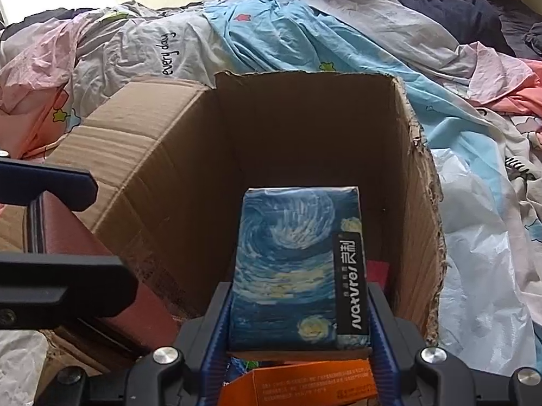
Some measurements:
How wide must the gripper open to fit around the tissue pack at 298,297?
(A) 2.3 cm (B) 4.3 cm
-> (B)
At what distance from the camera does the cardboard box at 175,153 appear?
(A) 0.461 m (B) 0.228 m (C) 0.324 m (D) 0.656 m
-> (B)
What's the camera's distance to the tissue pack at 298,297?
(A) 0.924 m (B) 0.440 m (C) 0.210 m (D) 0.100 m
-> (D)
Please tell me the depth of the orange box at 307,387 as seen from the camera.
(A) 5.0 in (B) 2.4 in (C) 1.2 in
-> (A)
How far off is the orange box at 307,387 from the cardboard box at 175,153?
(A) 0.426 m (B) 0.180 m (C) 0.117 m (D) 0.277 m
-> (B)
